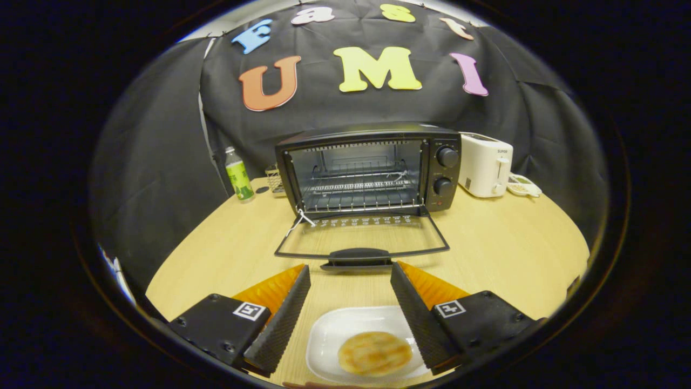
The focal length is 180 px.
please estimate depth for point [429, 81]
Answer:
0.509 m
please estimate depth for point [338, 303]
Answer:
0.198 m
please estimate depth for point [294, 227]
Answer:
0.310 m
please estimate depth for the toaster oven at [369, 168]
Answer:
0.499 m
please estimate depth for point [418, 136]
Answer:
0.250 m
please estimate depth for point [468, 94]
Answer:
0.497 m
